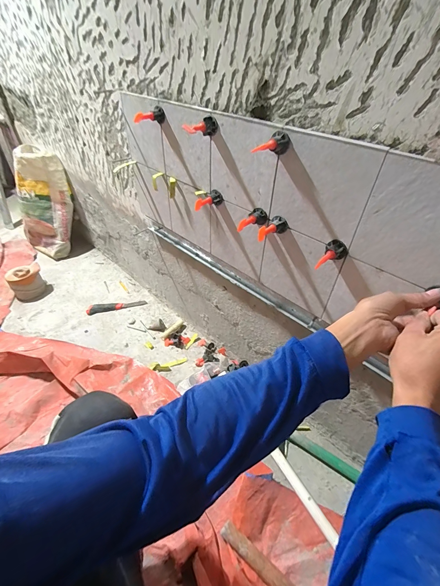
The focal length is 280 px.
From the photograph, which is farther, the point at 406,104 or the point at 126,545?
the point at 406,104

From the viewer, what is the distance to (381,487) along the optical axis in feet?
0.814

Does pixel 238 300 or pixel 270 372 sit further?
pixel 238 300

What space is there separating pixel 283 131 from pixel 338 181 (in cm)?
11.0

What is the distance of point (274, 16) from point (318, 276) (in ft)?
1.208

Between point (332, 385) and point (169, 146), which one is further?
point (169, 146)

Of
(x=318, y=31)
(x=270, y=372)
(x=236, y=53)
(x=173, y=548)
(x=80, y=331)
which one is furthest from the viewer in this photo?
(x=80, y=331)

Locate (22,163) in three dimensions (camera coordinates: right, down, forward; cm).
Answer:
(-77.3, -50.7, 108.8)

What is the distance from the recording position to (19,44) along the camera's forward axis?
0.907 m

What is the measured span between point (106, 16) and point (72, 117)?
0.417 m

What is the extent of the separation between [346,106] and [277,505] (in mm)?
755

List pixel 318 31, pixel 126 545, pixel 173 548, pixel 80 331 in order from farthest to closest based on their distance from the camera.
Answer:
pixel 80 331, pixel 173 548, pixel 318 31, pixel 126 545

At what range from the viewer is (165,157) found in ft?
2.035

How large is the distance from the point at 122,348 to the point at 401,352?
85.0 cm

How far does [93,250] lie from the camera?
1325 millimetres

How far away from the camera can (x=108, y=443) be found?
22.8 centimetres

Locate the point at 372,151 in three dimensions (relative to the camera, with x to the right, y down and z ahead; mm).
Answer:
(186, -172, 338)

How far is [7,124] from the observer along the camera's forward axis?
1391 mm

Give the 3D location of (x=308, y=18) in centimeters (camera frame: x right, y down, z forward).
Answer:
(10.8, -33.5, 33.8)

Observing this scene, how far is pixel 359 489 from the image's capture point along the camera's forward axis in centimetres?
26.2

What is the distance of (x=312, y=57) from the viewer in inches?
13.98

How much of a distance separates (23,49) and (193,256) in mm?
916

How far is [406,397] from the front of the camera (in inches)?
10.85
